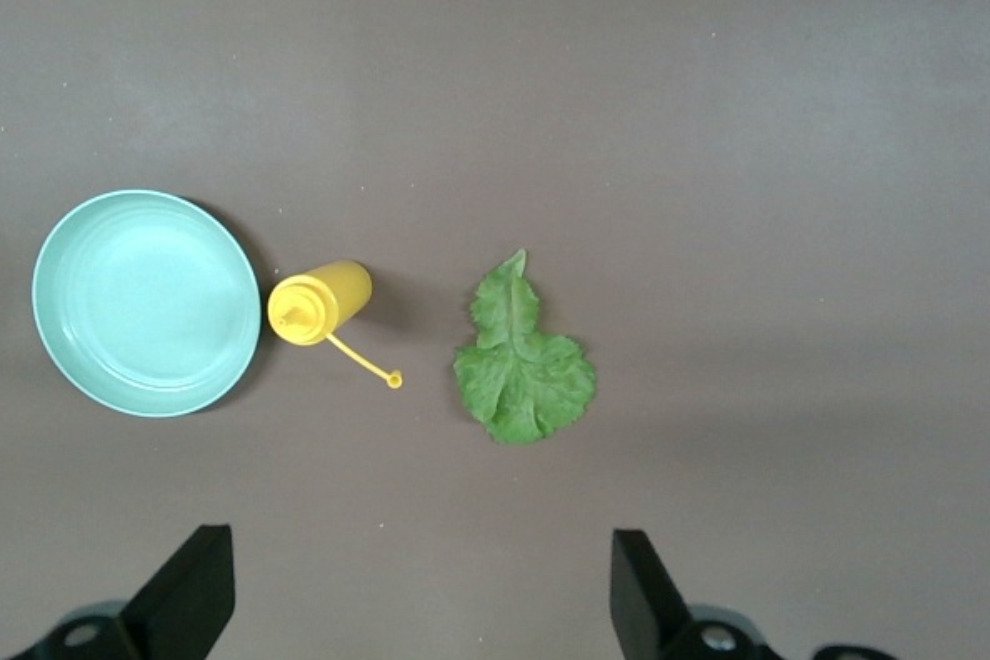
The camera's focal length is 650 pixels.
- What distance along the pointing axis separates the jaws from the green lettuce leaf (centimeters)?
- 39.8 centimeters
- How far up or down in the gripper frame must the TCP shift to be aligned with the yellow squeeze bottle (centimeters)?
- 3.2 centimeters up
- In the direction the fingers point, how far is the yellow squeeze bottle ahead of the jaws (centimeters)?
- 25.9 centimeters
